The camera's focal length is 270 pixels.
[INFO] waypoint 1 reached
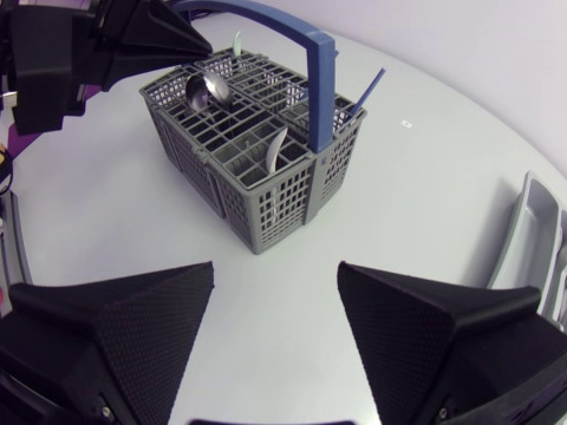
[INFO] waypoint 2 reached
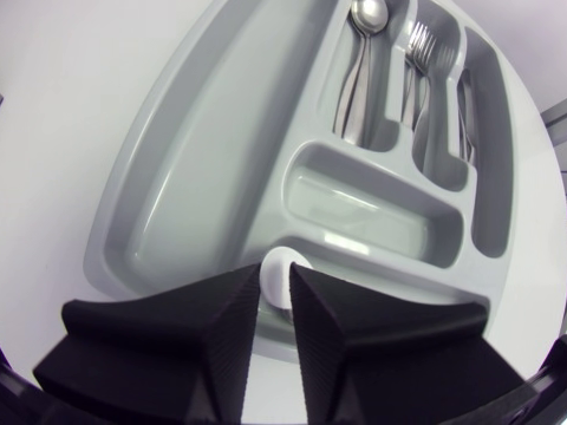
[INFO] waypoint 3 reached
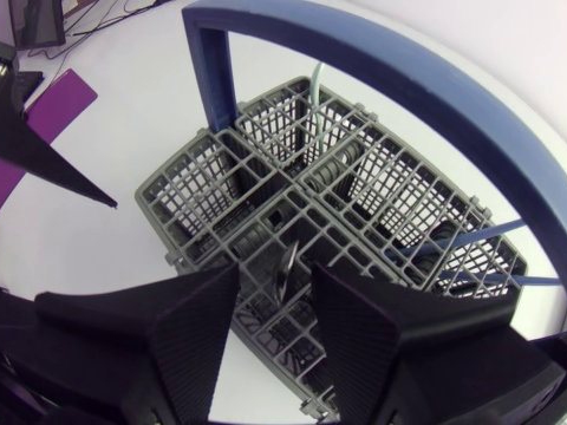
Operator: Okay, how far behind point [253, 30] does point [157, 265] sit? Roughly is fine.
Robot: 18 cm.
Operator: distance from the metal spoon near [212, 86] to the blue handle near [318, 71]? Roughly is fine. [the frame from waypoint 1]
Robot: 10 cm.
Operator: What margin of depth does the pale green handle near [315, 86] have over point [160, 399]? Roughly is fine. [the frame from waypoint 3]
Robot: 11 cm.
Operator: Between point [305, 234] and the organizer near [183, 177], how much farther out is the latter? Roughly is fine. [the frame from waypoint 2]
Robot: 3 cm.
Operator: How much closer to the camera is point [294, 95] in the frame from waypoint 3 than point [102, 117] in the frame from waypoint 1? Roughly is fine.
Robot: 26 cm.
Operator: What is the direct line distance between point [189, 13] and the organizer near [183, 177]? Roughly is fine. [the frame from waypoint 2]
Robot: 17 cm.
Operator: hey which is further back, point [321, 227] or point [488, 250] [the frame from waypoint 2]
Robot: Point [488, 250].
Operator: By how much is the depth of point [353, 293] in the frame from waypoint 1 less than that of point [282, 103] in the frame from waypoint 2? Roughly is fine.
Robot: 9 cm.
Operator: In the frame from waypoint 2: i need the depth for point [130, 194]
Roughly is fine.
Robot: 13 cm.
